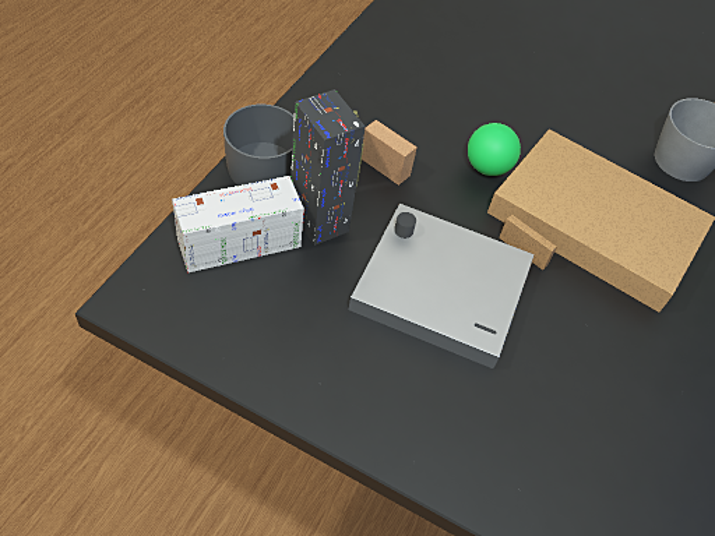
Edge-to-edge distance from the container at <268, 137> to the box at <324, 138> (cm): 3
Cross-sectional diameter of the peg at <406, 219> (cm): 2
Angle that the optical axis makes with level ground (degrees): 53
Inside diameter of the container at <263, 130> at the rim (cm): 9
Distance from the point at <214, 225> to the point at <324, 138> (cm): 15
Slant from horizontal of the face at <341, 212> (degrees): 90
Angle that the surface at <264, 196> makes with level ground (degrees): 0
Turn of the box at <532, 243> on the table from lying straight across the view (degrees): 43
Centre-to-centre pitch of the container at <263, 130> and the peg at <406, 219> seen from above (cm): 20
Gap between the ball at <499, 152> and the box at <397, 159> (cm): 7
